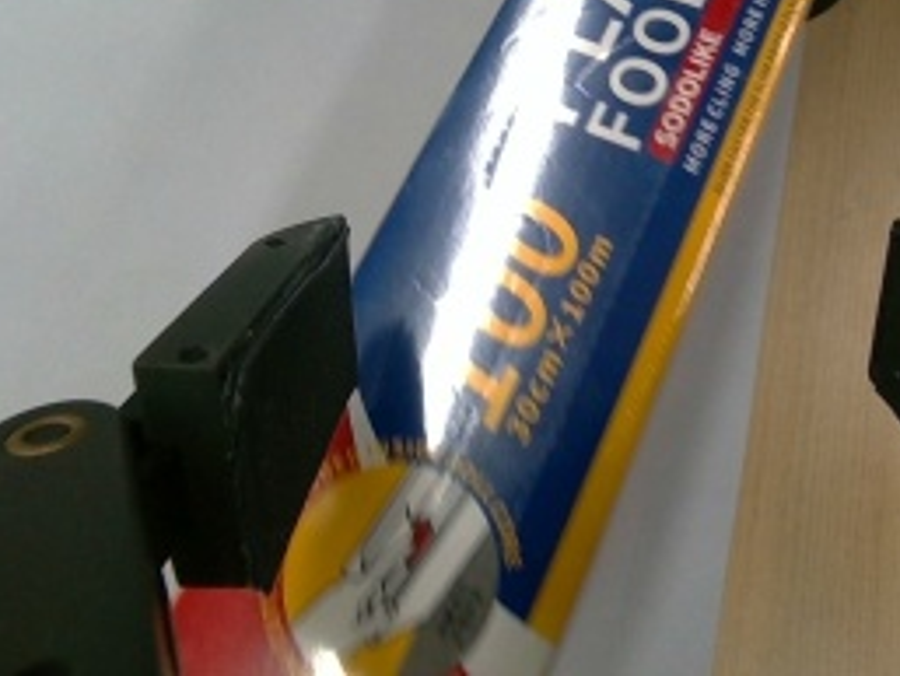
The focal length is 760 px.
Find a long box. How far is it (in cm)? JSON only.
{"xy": [527, 281], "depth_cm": 11.4}
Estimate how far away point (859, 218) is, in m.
0.251
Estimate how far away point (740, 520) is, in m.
0.213
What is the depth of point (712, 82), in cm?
13.8
